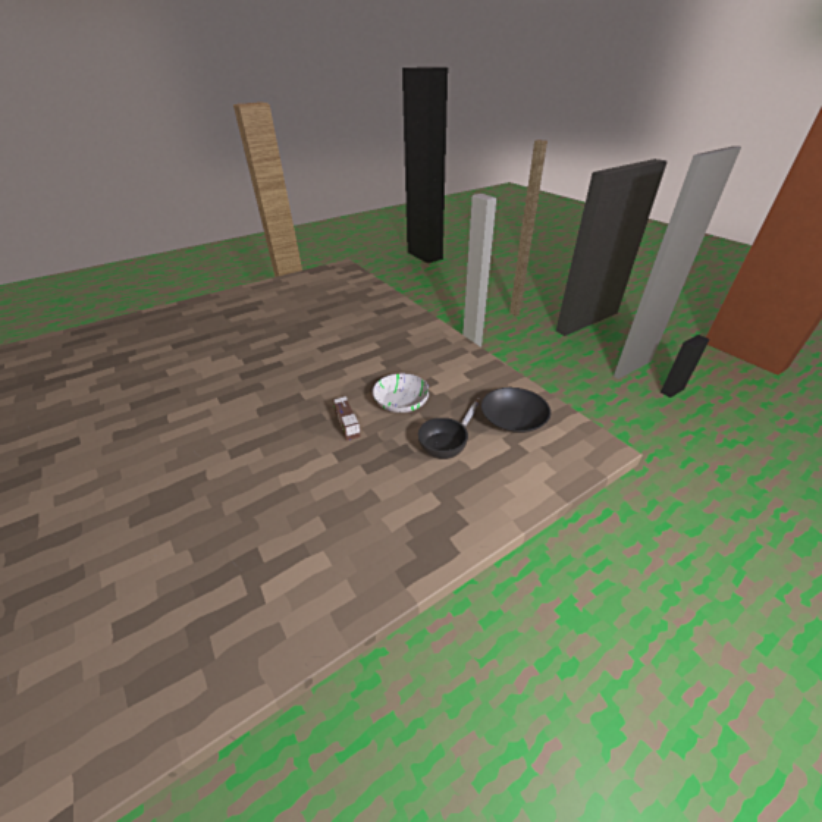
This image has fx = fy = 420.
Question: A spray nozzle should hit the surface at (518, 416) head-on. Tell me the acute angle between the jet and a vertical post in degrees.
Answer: Approx. 1 deg

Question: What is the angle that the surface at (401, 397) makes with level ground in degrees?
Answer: Approx. 0 deg

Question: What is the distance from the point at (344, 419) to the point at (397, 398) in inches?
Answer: Approx. 5.3 inches

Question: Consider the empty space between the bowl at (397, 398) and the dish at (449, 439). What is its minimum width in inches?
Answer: Approx. 2.0 inches

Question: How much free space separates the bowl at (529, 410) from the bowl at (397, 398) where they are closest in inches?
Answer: Approx. 4.1 inches

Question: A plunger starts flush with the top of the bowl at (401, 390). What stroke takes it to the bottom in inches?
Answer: Approx. 1.0 inches

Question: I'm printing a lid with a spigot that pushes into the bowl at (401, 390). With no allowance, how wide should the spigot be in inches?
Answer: Approx. 4.3 inches

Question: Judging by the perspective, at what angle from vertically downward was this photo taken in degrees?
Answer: Approx. 49 deg

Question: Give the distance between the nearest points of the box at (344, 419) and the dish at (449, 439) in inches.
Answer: Approx. 4.3 inches

